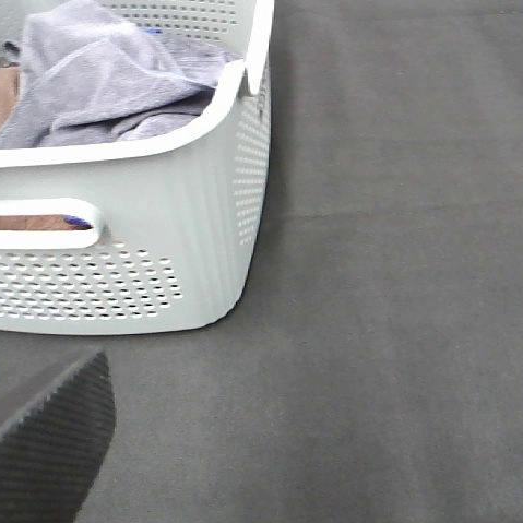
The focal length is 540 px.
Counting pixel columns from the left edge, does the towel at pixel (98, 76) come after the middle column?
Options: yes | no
no
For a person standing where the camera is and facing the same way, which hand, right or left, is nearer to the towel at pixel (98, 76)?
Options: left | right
left
